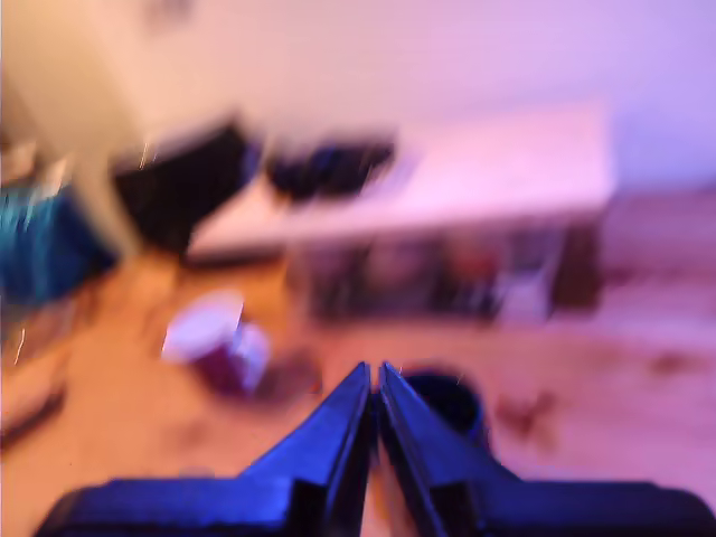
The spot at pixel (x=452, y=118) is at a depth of 30.1 in.
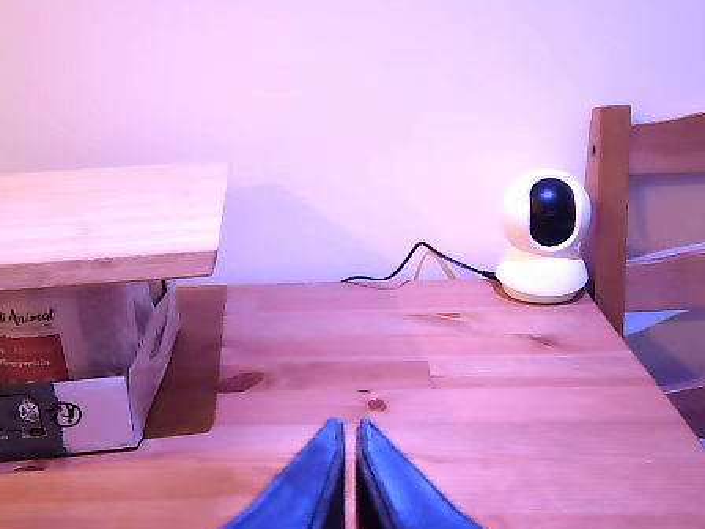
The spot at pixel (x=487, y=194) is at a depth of 29.0 in.
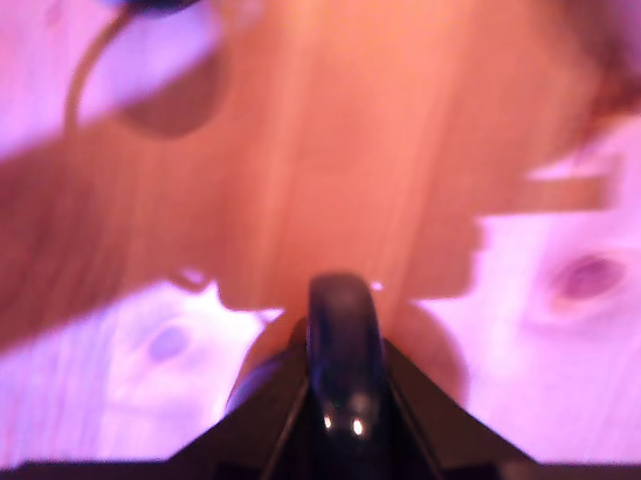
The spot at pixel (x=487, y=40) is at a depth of 7.0 in.
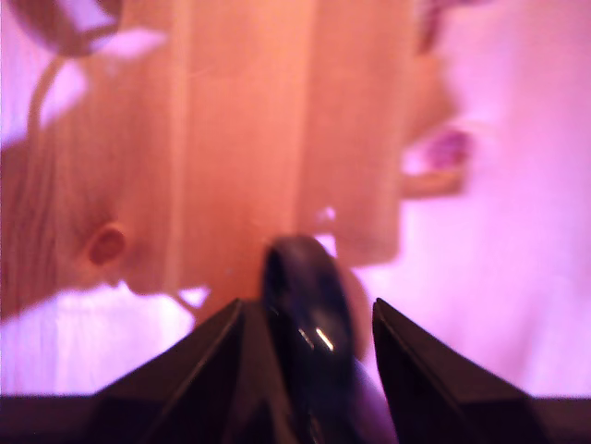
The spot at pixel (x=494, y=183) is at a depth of 8.5 in.
